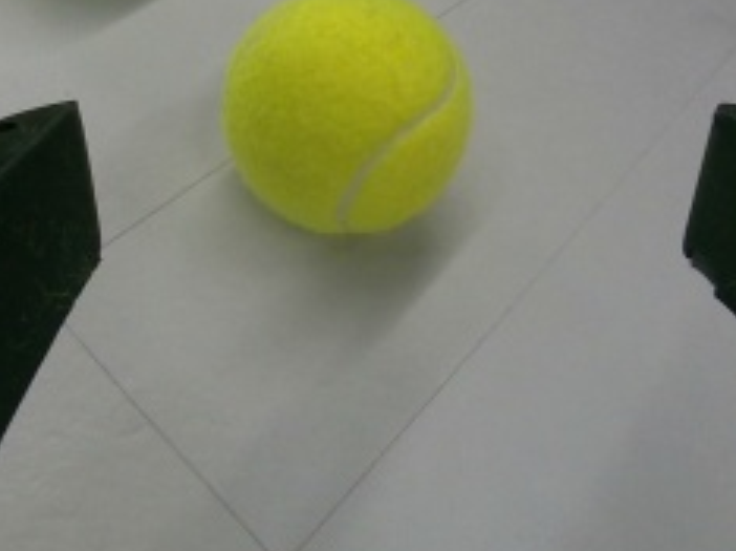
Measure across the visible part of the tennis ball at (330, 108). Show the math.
True size ≈ 6.1 cm
Endpoints: (224, 108), (470, 108)
Size in the image = 470 - 224 = 246 px
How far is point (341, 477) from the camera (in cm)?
16.2
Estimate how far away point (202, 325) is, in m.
0.179
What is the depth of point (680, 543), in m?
0.164
